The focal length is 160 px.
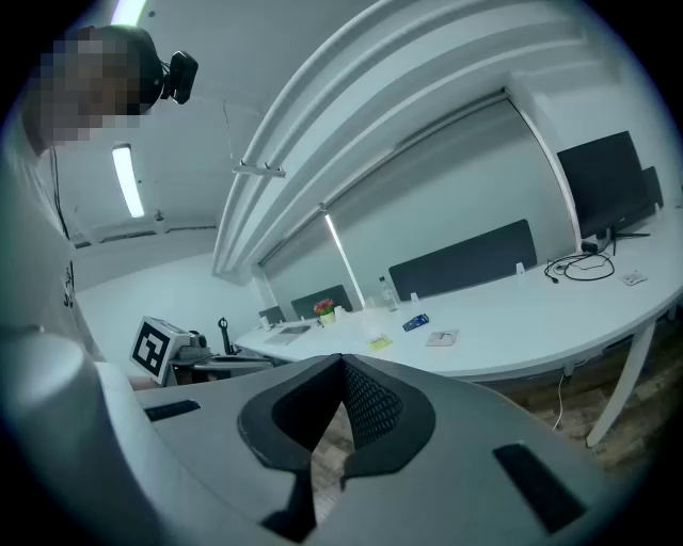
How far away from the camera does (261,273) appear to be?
8.769 ft

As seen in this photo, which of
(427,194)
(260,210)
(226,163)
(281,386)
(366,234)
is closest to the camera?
(281,386)

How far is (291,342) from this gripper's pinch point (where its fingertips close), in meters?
1.171

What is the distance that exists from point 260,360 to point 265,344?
54.00 inches

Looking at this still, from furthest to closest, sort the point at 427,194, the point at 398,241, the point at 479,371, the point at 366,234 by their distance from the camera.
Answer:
the point at 366,234 > the point at 398,241 > the point at 427,194 > the point at 479,371

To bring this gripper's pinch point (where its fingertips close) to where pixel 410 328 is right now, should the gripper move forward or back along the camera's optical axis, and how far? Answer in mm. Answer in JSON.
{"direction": "forward", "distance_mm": 540}

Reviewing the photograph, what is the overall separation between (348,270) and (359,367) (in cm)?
146.9

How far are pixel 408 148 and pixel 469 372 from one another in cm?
131.8

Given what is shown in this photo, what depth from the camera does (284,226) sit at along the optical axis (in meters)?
1.782

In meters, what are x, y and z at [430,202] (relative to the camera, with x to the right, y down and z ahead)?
(0.603, -0.497, 0.963)

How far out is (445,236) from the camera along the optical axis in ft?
3.167

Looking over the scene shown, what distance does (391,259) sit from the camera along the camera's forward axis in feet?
4.135

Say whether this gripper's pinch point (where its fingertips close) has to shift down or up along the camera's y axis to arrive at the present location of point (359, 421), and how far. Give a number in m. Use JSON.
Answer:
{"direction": "down", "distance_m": 0.036}

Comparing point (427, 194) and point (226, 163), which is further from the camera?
point (226, 163)

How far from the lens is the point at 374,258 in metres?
1.353

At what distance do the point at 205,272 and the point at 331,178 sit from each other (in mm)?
2957

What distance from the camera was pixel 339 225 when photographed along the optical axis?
58.15 inches

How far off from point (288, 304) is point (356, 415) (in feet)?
8.214

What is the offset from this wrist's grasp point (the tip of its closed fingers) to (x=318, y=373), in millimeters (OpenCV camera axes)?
(-6, 4, -22)

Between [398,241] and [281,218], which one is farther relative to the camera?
[281,218]

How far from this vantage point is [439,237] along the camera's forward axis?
99.4 cm

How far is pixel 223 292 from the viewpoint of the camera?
8.933 ft

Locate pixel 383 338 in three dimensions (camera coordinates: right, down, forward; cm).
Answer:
(18.4, 27.9, 67.0)

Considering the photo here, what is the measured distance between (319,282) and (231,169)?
89.15 inches

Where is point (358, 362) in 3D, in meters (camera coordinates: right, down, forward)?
(0.011, 0.057, 0.098)

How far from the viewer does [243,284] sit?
9.785 feet

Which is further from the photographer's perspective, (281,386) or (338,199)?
(338,199)
